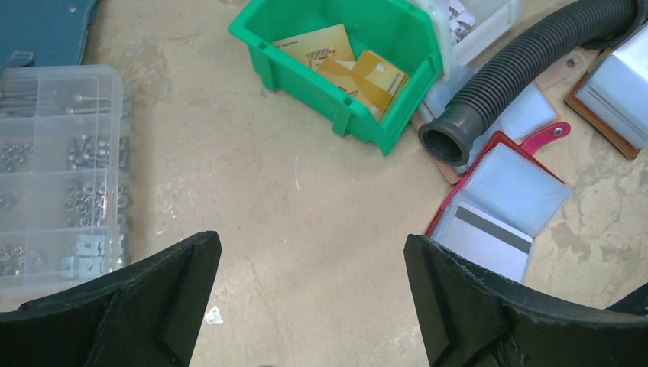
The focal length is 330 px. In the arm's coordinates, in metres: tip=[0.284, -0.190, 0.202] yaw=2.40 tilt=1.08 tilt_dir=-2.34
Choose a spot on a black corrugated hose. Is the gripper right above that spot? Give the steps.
Black corrugated hose: at (592, 24)
Spot straight below the gripper: (309, 253)
Error right in the picture ≈ 0.293 m
Error up in the picture ≈ 0.234 m
Picture right, in the arm's axes = (cos(yaw), sin(yaw)) = (cos(2.40), sin(2.40)) = (-0.737, 0.675)
Picture up, in the arm's axes = (-sin(yaw), cos(yaw)) = (-0.675, -0.737)
Move = error right × picture right + error up × picture up = 0.293 × (-0.737, 0.675) + 0.234 × (-0.675, -0.737) = (-0.374, 0.025) m
Target = tip + move = (0.284, -0.190) + (-0.374, 0.025) = (-0.090, -0.165) m
Distance to move = √((-0.374)² + 0.025²) = 0.375 m
Lined up (within 0.02 m)? 0.375 ≥ 0.02, so no
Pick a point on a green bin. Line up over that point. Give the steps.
Green bin: at (387, 24)
Spot straight below the gripper: (309, 253)
Error right in the picture ≈ 0.074 m
Error up in the picture ≈ 0.225 m
Picture right, in the arm's axes = (cos(yaw), sin(yaw)) = (cos(2.40), sin(2.40)) = (-0.737, 0.675)
Picture up, in the arm's axes = (-sin(yaw), cos(yaw)) = (-0.675, -0.737)
Move = error right × picture right + error up × picture up = 0.074 × (-0.737, 0.675) + 0.225 × (-0.675, -0.737) = (-0.206, -0.116) m
Target = tip + move = (0.284, -0.190) + (-0.206, -0.116) = (0.078, -0.306) m
Distance to move = √((-0.206)² + (-0.116)²) = 0.236 m
Already lined up (within 0.02 m)? 0.236 ≥ 0.02, so no
